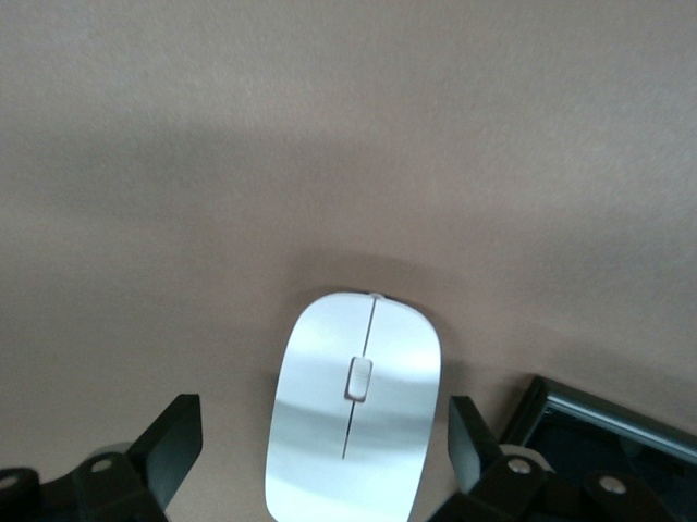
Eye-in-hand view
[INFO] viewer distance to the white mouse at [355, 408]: 14.3 cm.
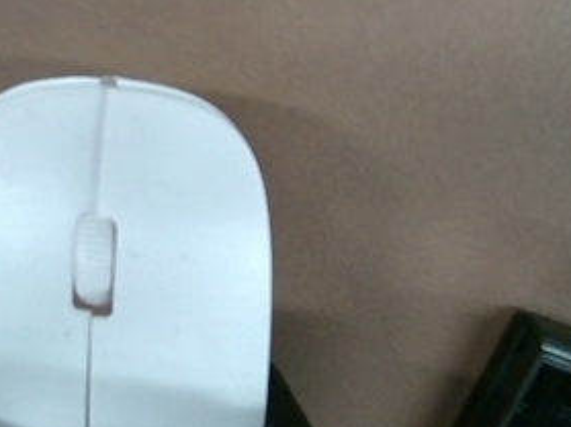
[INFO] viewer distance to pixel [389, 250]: 16.6 cm.
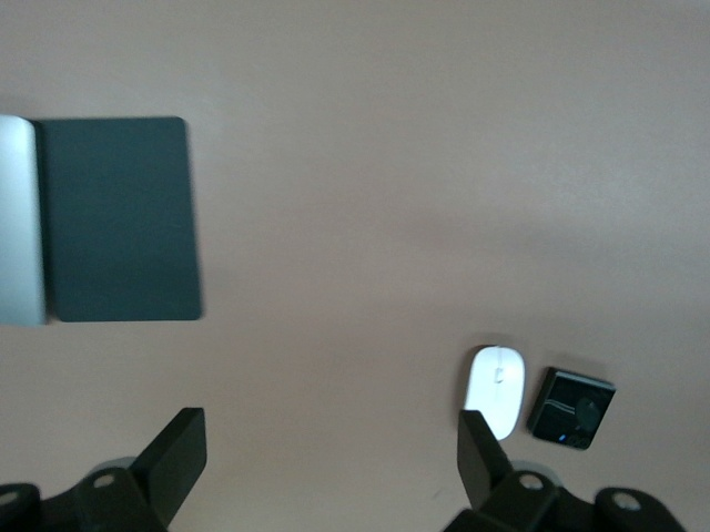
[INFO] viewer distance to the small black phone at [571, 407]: 47.8 cm.
